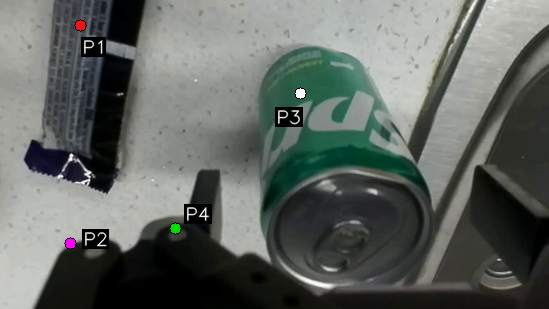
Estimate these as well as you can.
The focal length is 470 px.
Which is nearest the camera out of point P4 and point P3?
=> Point P4 is closer.
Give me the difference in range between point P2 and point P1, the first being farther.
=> I'd say 8.6 centimeters.
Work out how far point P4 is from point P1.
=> They're about 12.3 centimeters apart.
